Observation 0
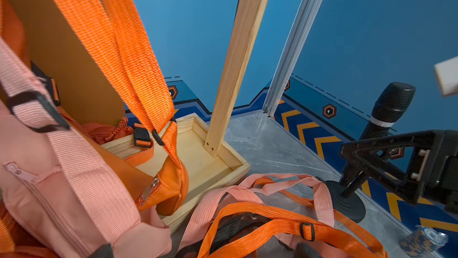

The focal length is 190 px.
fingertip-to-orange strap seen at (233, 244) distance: 24.4 cm
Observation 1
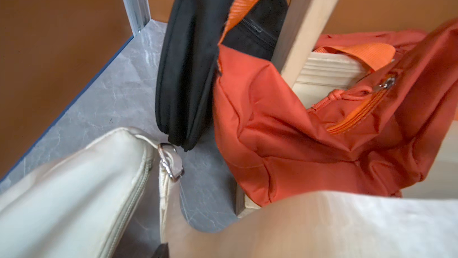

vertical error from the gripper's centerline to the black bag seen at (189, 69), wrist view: 7.5 cm up
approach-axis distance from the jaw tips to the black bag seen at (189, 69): 6.9 cm
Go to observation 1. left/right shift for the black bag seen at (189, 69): 1.0 cm to the left
